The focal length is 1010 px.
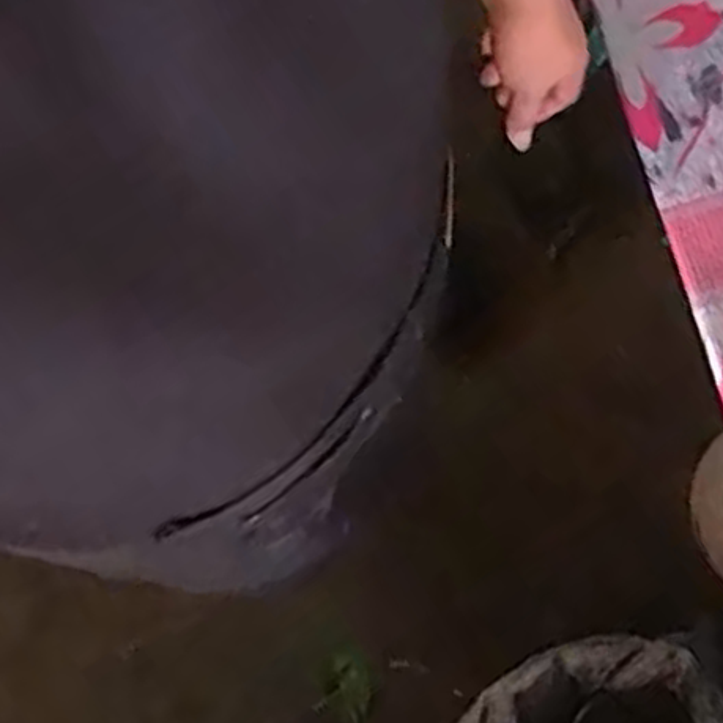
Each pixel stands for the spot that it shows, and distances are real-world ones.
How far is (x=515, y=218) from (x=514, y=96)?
2.824 feet

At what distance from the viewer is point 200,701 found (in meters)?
1.450

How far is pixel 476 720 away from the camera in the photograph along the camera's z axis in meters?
1.378

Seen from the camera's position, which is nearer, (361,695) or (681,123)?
(681,123)

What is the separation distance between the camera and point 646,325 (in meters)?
1.480

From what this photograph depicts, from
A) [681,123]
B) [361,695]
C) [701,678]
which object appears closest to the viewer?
[681,123]

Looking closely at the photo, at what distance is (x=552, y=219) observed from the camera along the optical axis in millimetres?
1538

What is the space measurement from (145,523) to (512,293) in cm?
118.1

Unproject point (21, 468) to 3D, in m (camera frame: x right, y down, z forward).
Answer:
(-0.100, 0.031, 0.318)

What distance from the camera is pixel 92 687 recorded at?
1455 millimetres

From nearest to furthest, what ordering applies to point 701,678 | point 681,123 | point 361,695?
point 681,123
point 701,678
point 361,695

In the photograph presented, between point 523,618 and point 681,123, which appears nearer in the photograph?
point 681,123

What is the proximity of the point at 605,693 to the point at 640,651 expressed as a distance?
0.072 meters

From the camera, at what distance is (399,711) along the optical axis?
1416 mm

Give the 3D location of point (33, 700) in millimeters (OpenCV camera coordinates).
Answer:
(-425, 437, 1442)

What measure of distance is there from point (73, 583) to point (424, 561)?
1.636 feet

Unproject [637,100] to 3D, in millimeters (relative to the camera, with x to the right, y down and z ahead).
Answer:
(211, -200, 745)

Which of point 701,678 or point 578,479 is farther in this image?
point 578,479

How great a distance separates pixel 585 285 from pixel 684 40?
0.795 meters

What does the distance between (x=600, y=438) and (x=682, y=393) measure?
138 mm

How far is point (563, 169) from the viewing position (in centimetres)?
152.2

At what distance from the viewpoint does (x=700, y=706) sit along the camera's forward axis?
123.8 centimetres

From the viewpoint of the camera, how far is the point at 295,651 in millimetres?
1477
